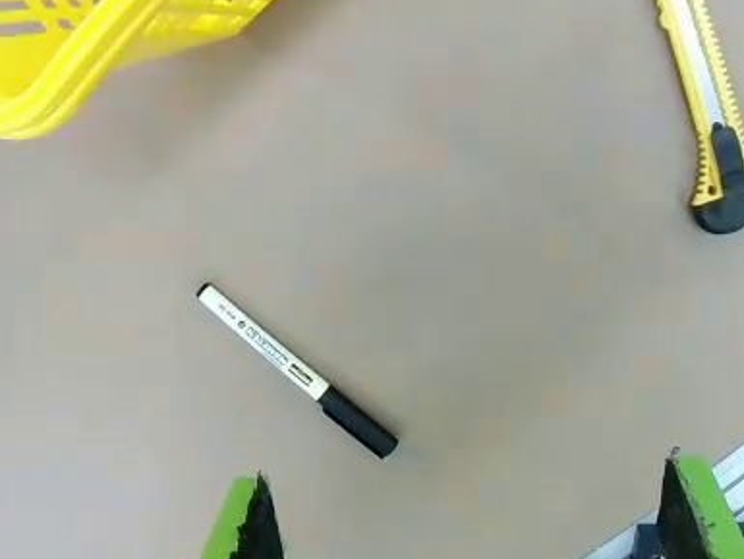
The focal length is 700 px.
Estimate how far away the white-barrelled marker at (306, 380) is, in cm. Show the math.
Physical size: about 13.7 cm
Edges: (199, 292), (392, 451)
Size in the image = sqrt((392 - 199)^2 + (451 - 292)^2) = 250 px
Depth = focal length * physical size / size in the image = 700 * 13.7 / 250 = 38.4 cm
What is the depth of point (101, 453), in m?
0.40
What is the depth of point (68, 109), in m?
0.17
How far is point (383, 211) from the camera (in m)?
0.35
